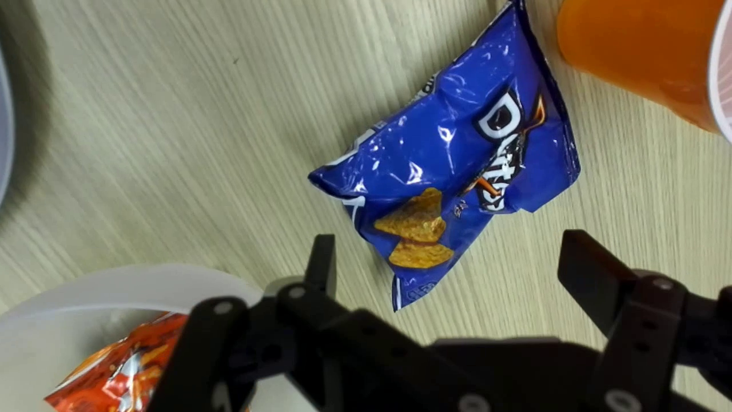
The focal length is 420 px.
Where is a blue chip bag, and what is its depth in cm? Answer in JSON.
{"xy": [469, 159], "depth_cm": 21.8}
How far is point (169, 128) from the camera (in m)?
0.229
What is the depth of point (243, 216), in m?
0.256
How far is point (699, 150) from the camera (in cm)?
28.5
